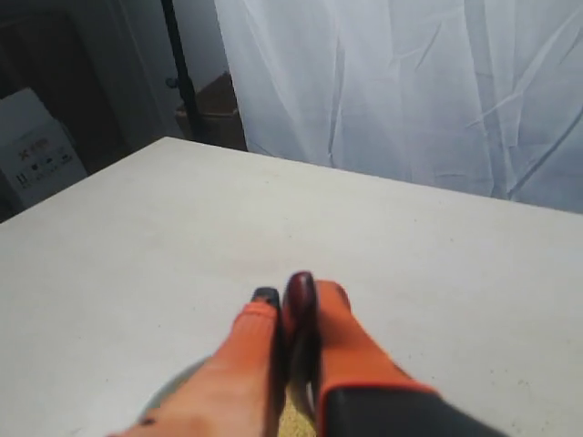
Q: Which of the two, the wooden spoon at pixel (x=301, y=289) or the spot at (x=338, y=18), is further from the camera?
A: The spot at (x=338, y=18).
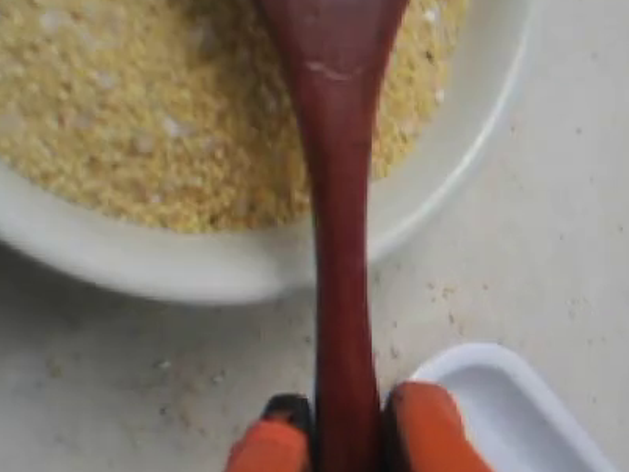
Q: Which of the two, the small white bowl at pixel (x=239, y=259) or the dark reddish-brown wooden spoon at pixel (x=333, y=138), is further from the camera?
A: The small white bowl.
